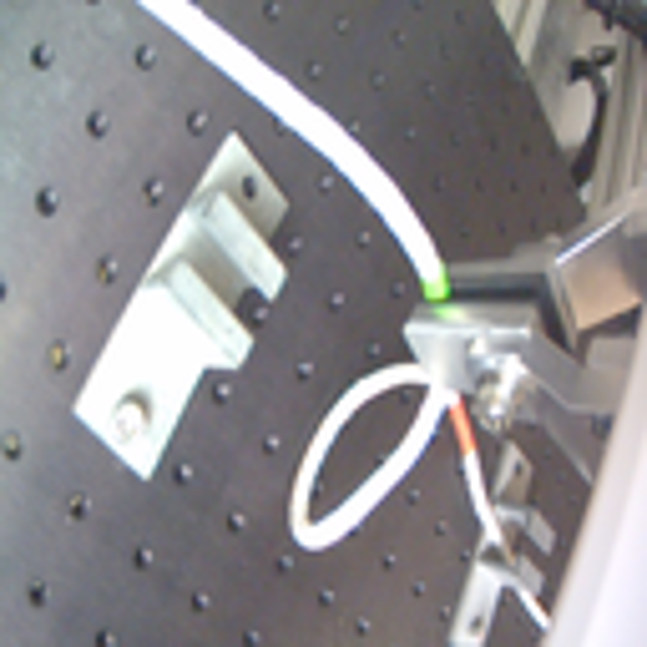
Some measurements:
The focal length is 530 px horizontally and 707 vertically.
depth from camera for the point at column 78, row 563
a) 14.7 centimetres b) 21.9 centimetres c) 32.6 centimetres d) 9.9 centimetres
a

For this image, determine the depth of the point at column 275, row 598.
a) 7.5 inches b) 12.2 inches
a

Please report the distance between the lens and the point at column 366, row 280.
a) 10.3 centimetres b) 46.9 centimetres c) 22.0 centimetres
c

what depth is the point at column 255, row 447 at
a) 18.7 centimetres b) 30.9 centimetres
a

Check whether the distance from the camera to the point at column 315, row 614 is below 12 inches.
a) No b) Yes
b

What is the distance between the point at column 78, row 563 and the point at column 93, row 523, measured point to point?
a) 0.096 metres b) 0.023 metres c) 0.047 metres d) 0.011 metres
d

